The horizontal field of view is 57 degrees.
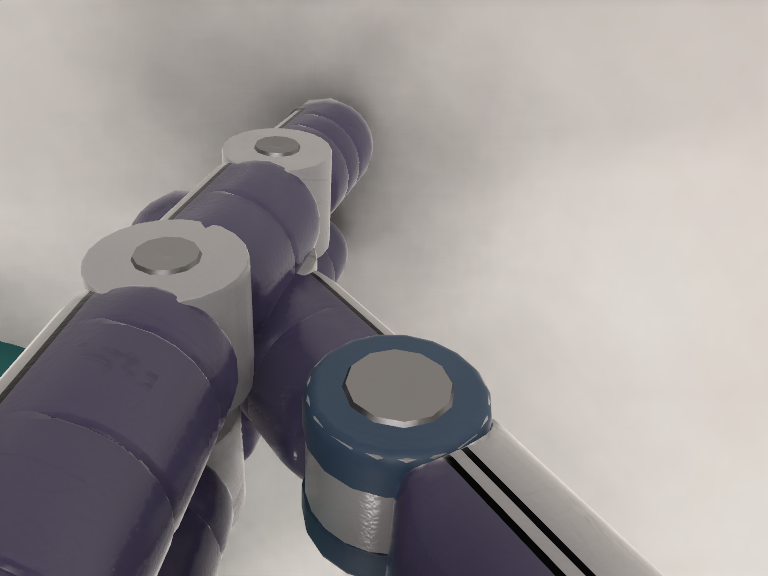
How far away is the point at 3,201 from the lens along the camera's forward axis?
15.0 centimetres

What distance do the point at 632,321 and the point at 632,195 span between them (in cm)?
3.0

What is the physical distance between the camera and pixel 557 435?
171 millimetres

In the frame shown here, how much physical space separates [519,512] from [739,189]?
3.75 inches

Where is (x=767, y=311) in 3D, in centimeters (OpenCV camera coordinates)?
(7.9, 0.5, 14.5)

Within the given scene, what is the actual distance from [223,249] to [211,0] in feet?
0.212

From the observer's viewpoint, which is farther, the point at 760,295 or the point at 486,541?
the point at 760,295

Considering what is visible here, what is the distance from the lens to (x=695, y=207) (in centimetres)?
13.4

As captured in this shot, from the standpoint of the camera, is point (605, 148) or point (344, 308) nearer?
point (344, 308)

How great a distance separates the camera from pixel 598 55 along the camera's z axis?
0.395 feet

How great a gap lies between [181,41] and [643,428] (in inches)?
5.16

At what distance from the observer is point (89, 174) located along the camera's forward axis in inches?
5.68

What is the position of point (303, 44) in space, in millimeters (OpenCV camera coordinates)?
(-14, -43, 125)

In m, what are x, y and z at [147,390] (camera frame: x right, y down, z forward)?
(-0.020, 0.009, 0.060)

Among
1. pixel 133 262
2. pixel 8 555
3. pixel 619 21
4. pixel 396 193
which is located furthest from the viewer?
pixel 396 193

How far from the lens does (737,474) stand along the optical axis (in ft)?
0.563

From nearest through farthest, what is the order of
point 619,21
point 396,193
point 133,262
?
point 133,262
point 619,21
point 396,193

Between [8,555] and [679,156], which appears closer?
[8,555]

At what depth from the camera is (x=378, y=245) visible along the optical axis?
0.146 m

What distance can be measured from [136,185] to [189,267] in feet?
0.258

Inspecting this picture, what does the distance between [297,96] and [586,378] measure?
89mm

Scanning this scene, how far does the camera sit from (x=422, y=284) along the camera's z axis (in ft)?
0.494

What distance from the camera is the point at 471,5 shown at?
0.118m
